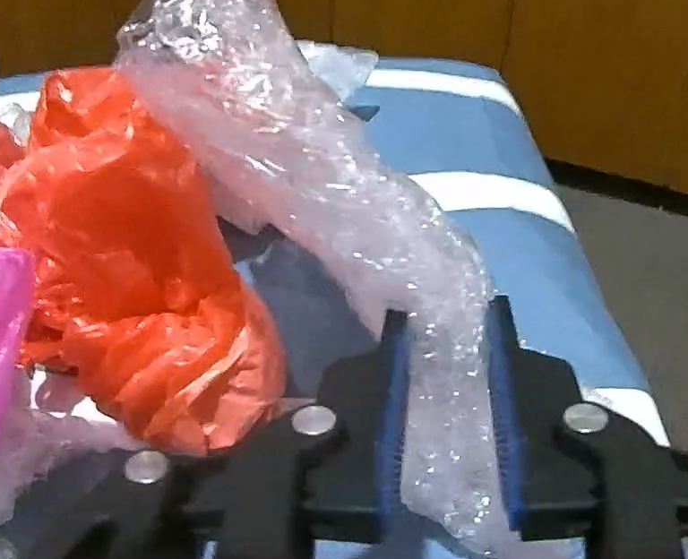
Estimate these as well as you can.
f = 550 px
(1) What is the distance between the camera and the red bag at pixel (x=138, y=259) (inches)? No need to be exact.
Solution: 6 inches
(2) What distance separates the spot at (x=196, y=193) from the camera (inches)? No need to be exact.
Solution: 6 inches
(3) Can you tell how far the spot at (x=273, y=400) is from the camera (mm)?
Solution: 159 millimetres
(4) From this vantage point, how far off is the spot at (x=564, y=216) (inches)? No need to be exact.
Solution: 11 inches
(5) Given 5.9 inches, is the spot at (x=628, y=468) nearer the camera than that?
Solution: yes
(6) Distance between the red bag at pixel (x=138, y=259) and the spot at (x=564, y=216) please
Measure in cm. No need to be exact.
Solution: 22 centimetres
